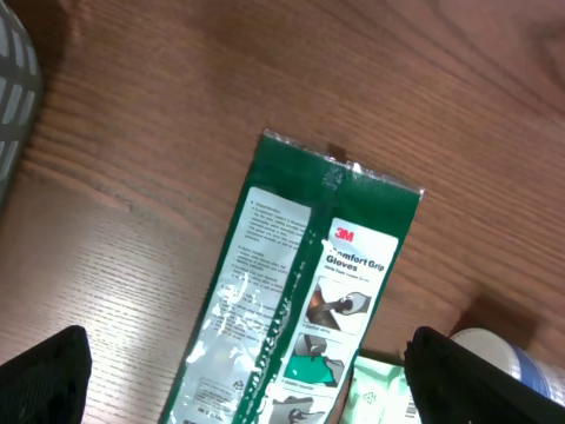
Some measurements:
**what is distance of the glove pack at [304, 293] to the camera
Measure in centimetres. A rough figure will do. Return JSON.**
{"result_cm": 30}

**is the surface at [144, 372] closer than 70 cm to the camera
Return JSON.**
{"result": true}

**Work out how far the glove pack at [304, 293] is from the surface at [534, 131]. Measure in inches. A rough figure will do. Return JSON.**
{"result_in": 10}

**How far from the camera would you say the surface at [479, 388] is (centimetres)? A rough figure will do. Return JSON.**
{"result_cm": 7}

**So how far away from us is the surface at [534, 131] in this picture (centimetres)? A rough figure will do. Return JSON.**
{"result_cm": 35}

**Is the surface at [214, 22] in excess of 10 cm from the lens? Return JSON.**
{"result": true}

